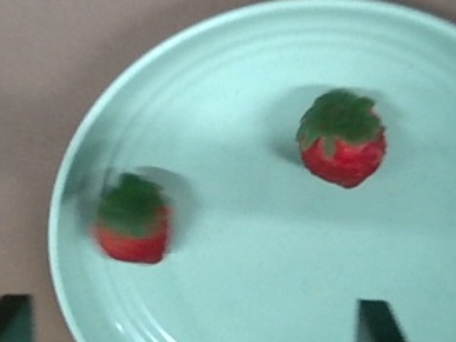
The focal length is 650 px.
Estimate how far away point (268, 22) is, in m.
0.221
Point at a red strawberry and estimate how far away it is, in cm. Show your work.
Pixel: (339, 135)
Edge pixels: (328, 181), (356, 96)
Size in pixels = √((356 - 328)² + (181 - 96)²) = 89 px
Actual size ≈ 3.2 cm
Distance from the camera = focal length × actual size / size in pixels = 650 × 3.2 / 89 = 23.4 cm
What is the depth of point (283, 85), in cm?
23.6
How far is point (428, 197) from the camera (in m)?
0.248
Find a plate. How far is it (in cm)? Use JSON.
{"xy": [224, 339], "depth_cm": 27.3}
